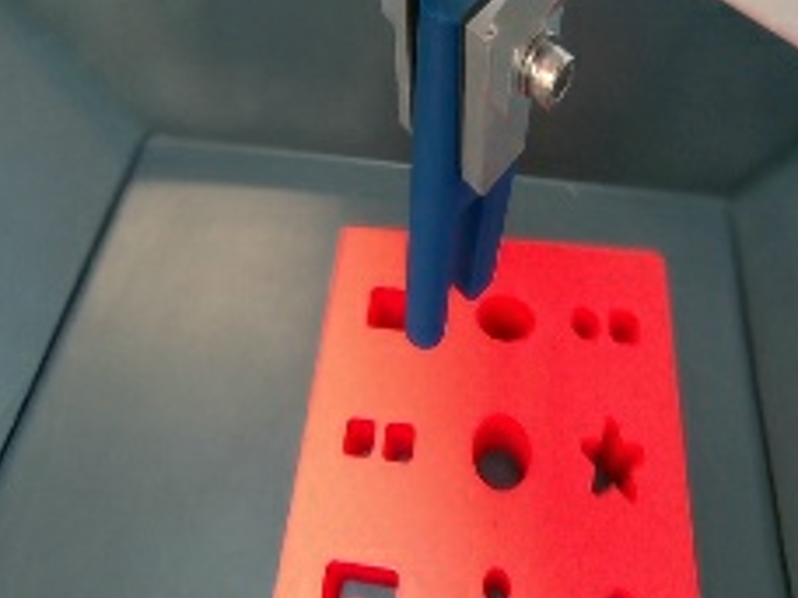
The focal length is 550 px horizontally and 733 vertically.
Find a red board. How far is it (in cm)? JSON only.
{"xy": [505, 505], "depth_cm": 31.4}
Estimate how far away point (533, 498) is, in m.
0.32
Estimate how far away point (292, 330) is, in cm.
42.4
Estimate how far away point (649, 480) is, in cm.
31.7
